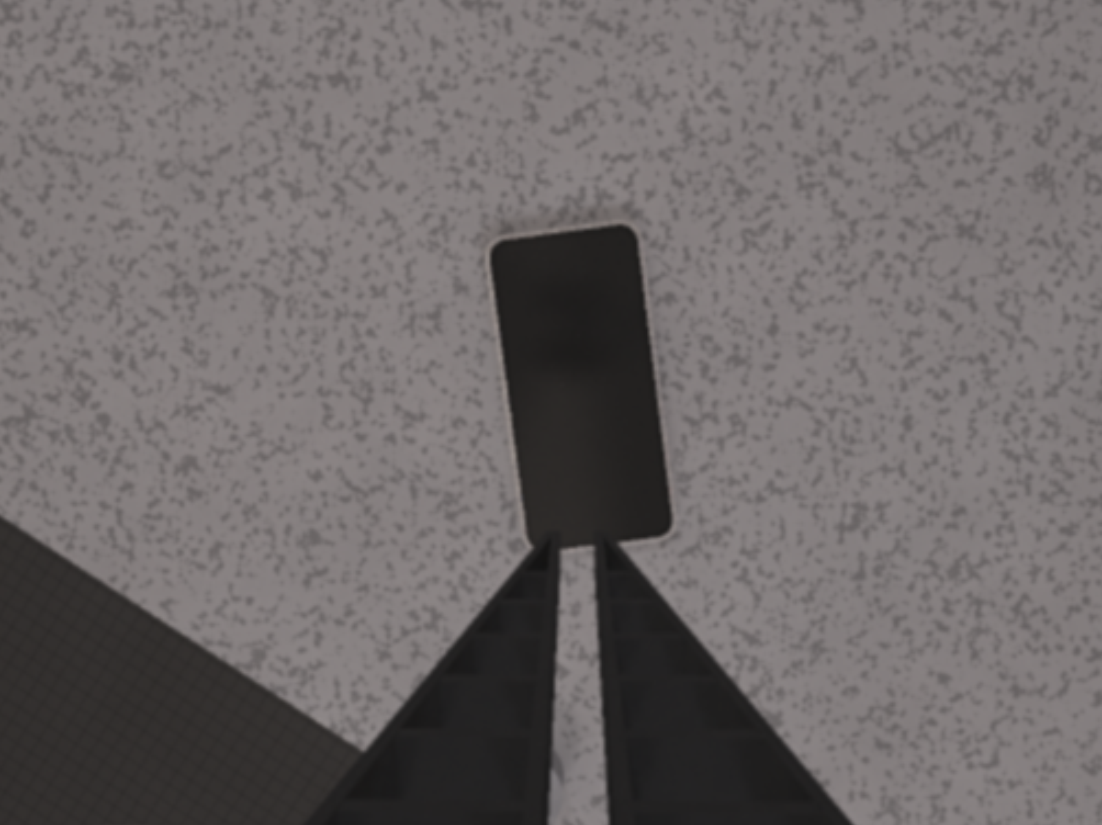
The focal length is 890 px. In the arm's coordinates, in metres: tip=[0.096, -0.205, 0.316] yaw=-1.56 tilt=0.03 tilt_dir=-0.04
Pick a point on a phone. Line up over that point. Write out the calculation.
Phone: pixel (582, 385)
Going straight down, the gripper lands at: (575, 394)
Error right in the picture ≈ 0.003 m
Error up in the picture ≈ 0.005 m
Picture right, in the arm's axes = (cos(yaw), sin(yaw)) = (cos(-1.56), sin(-1.56)) = (0.011, -1.000)
Picture up, in the arm's axes = (-sin(yaw), cos(yaw)) = (1.000, 0.011)
Move = error right × picture right + error up × picture up = 0.003 × (0.011, -1.000) + 0.005 × (1.000, 0.011) = (0.005, -0.003) m
Goal = tip + move = (0.096, -0.205) + (0.005, -0.003) = (0.101, -0.208) m
Distance to move = √(0.005² + (-0.003)²) = 0.006 m
Lined up before the move (within 0.02 m)? 0.006 < 0.02, so yes
